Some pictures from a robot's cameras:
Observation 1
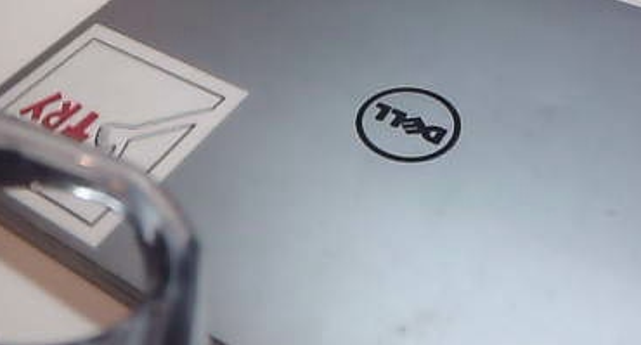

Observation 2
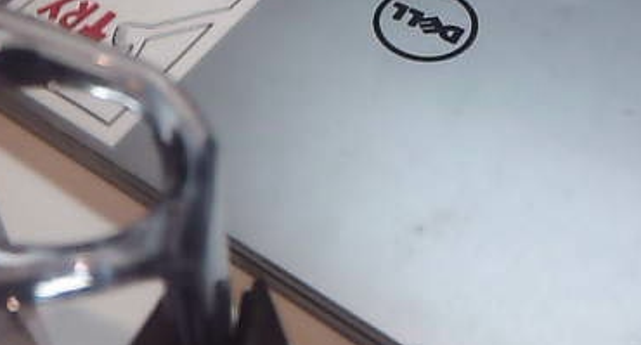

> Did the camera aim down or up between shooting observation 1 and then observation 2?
down
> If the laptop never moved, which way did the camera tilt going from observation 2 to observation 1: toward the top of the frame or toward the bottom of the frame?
toward the top of the frame
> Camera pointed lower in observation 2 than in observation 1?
yes
